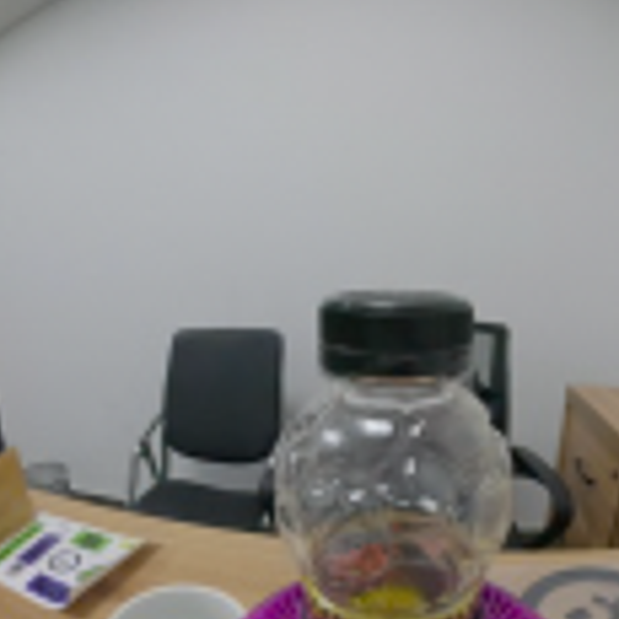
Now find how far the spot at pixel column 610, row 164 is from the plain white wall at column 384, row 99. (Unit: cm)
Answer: 79
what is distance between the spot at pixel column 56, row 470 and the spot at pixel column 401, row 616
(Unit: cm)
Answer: 225
